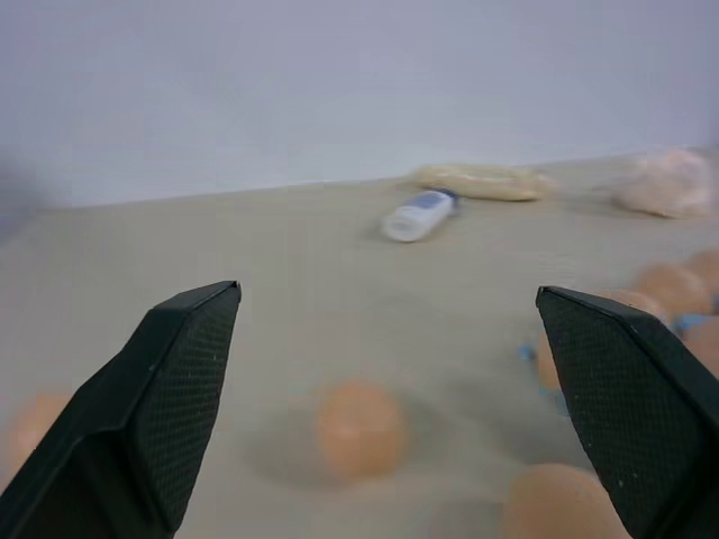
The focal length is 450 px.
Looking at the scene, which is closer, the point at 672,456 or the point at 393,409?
the point at 672,456

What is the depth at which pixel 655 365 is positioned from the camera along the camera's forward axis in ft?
0.214

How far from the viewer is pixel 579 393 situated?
8.6cm

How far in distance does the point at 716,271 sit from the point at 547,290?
0.260m

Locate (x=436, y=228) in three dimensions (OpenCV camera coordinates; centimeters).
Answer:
(8.4, -4.7, 48.4)

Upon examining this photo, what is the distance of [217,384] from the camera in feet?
0.291

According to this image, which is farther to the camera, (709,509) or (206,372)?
(206,372)

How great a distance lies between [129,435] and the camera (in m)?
0.057

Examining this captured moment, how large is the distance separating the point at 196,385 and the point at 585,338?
0.236 feet

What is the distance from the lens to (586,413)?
8.3 centimetres

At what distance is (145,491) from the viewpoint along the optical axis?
0.061m

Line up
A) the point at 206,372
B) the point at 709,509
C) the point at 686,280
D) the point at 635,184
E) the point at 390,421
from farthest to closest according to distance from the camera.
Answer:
the point at 635,184, the point at 686,280, the point at 390,421, the point at 206,372, the point at 709,509

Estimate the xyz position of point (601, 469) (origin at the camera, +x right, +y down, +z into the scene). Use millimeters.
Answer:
(43, 36, 78)

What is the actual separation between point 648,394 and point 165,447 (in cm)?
7.3

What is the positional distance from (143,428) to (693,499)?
0.075 metres

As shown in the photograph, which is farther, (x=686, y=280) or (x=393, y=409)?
(x=686, y=280)

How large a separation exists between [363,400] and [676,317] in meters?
0.189

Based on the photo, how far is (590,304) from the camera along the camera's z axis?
8.3cm

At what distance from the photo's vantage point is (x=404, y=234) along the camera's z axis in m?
0.461

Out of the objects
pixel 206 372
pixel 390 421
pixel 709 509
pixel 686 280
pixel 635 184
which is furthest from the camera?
pixel 635 184

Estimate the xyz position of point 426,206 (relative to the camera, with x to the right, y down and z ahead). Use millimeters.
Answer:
(71, -69, 470)

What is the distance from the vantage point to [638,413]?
0.068 meters

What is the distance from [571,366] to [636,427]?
0.071ft
